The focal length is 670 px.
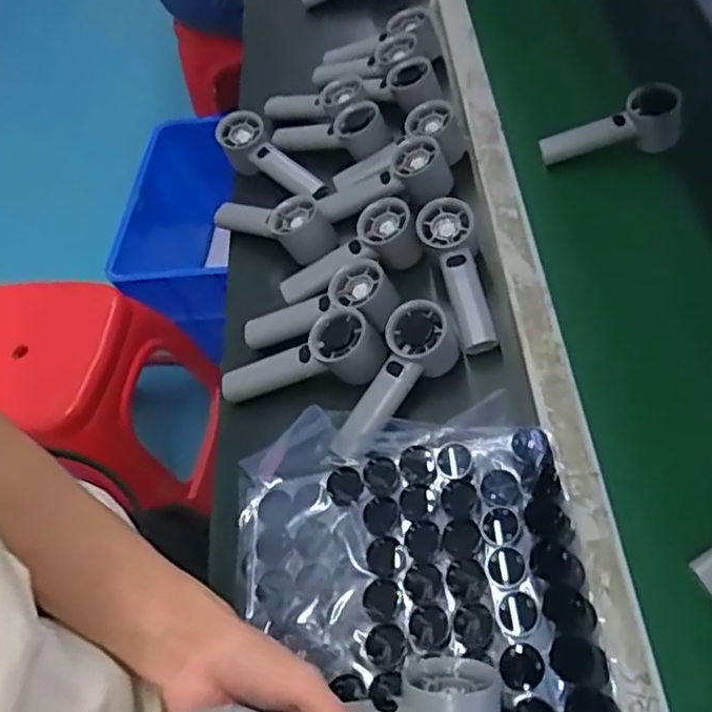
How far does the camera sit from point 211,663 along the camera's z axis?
0.385 m

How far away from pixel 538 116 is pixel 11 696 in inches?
46.73

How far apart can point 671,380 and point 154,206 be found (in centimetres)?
142.6

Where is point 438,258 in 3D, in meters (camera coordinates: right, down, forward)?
(0.082, -0.097, 0.659)

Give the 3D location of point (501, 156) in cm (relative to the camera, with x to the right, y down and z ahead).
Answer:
(17.1, -23.4, 76.7)

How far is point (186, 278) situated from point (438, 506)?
0.913 metres

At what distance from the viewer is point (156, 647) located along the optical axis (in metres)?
0.388

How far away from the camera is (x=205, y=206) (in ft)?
5.652

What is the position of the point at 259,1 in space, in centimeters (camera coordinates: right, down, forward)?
(-16.2, -60.8, 116.2)

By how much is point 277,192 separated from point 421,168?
0.187 m

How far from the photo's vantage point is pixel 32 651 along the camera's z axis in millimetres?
290

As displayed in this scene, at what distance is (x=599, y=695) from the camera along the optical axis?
44.5 cm

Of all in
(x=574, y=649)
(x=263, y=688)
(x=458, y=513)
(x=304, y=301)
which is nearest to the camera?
(x=263, y=688)

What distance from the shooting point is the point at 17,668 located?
0.284 meters

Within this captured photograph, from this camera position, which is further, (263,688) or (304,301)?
(304,301)

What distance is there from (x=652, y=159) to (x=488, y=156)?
189 mm

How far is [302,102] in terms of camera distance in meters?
0.857

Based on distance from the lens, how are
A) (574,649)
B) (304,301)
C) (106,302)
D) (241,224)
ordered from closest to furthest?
(574,649)
(304,301)
(241,224)
(106,302)

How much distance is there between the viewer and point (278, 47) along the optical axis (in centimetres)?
104.2

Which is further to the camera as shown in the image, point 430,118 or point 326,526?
point 430,118

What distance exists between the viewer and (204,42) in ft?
5.000

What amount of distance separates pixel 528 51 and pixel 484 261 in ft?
2.047

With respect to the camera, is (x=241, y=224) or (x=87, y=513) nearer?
(x=87, y=513)
